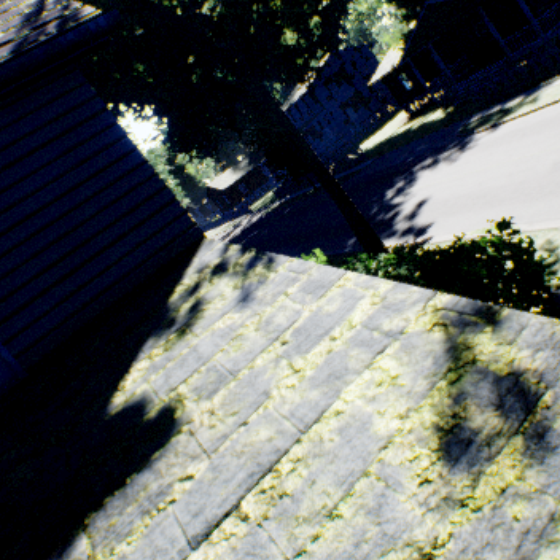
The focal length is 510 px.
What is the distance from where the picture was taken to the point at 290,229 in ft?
109

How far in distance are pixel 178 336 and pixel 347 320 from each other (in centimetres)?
152

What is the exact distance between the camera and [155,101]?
40.6 metres

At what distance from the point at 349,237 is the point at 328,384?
19.3 m

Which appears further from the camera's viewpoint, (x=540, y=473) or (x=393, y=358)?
(x=393, y=358)

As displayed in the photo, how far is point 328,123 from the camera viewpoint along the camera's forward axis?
5927cm

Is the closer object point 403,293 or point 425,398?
point 425,398

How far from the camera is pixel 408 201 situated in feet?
65.7

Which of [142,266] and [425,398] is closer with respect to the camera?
[425,398]

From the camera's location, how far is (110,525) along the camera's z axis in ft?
8.19

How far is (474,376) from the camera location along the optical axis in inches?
76.3

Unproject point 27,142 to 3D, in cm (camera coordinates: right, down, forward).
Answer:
(-245, -137, 495)

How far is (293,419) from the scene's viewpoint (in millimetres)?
2344

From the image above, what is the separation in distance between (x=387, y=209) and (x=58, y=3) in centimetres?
1724

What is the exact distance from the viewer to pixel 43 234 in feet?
16.5

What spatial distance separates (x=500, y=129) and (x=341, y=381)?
20.8 meters

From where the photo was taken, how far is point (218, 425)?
8.62 feet

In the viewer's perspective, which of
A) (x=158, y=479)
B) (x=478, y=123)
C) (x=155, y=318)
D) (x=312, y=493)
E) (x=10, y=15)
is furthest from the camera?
(x=478, y=123)

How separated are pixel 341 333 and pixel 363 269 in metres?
7.76

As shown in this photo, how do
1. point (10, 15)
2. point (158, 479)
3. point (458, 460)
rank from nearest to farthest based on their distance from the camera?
point (458, 460) → point (158, 479) → point (10, 15)

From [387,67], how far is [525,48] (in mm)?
17784

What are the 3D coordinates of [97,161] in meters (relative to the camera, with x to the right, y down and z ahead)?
(-1.84, -1.23, 5.16)

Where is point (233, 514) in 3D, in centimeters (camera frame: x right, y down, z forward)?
(-17, 87, 211)
